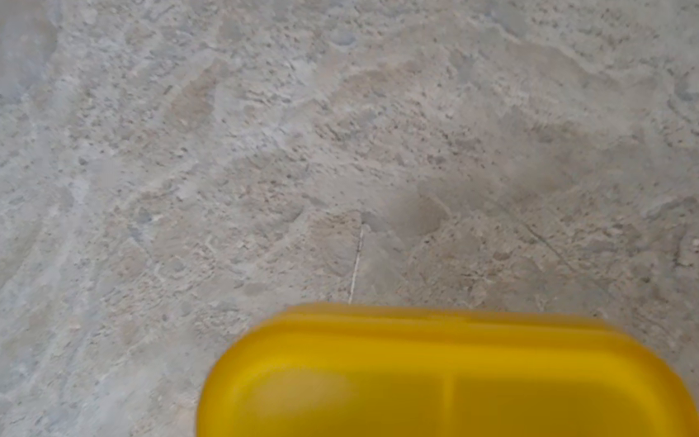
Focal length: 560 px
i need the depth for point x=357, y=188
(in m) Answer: 0.166 m
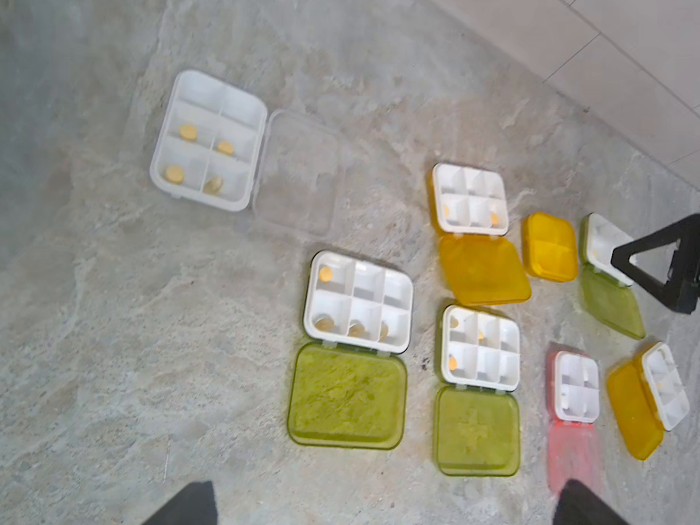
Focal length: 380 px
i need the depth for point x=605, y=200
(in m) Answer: 0.503 m
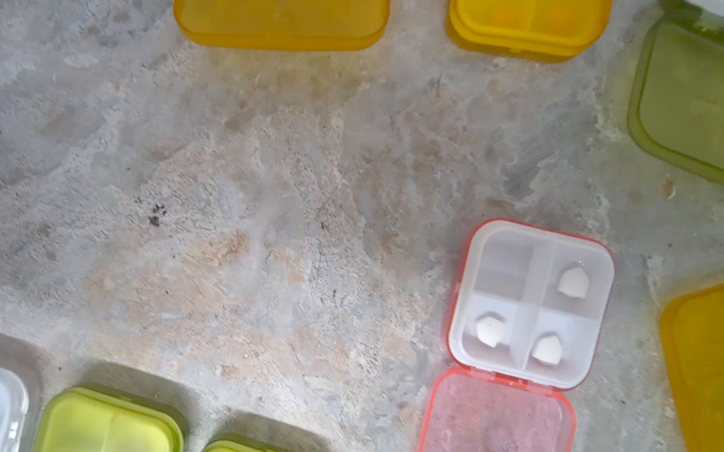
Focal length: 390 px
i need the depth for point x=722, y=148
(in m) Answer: 0.215 m
